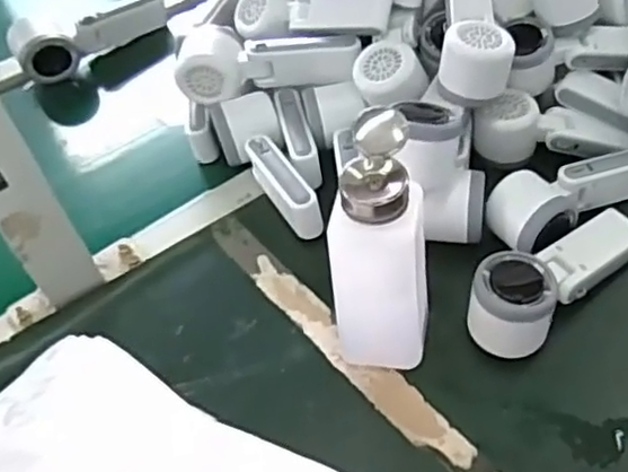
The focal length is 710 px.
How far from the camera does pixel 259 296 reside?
0.571 metres

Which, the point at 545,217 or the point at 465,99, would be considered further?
the point at 465,99

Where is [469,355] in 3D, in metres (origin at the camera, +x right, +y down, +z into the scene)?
(0.114, 0.086, 0.514)

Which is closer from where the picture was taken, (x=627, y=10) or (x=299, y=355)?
(x=299, y=355)

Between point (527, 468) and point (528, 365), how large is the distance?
3.07 inches

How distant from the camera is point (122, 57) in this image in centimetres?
85.2

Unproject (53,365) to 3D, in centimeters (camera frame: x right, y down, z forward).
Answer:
(-15.7, 7.8, 48.9)

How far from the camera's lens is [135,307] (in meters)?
0.574

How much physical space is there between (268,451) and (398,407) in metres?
0.095

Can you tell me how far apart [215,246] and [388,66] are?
208mm

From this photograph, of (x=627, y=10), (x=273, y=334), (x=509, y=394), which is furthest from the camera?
(x=627, y=10)

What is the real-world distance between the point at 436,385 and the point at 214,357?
0.159 meters

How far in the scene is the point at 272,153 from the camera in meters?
0.616

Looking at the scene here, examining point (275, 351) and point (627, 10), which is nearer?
point (275, 351)

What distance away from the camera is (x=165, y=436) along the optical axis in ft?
1.489

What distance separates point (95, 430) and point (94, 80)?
1.622 ft

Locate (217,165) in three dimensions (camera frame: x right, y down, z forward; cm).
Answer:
(-8.7, -6.8, 69.2)

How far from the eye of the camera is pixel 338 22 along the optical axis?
643 mm

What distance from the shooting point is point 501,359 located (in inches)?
19.92

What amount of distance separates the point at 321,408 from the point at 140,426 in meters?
0.115

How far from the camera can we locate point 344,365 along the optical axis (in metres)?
0.521

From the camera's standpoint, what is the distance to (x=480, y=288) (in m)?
0.479

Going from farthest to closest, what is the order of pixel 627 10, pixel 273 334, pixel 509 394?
pixel 627 10, pixel 273 334, pixel 509 394
